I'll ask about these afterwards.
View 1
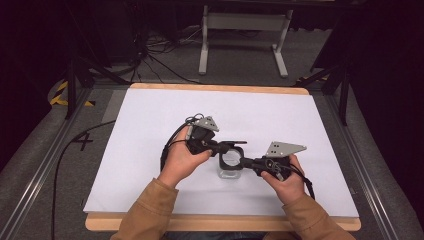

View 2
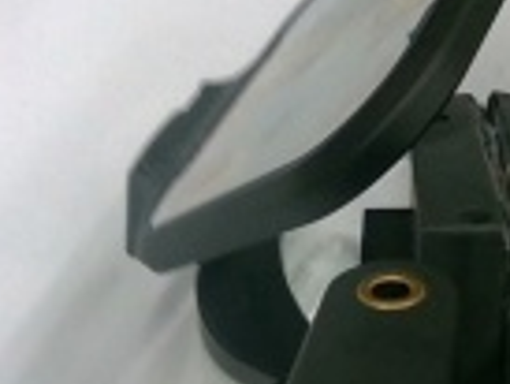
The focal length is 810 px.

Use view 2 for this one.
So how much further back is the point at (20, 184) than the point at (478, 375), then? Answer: 16.9 cm
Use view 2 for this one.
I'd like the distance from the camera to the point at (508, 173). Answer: 9.3 cm
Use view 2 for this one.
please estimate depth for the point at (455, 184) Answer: 9.0 cm
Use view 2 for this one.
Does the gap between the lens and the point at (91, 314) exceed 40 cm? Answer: no
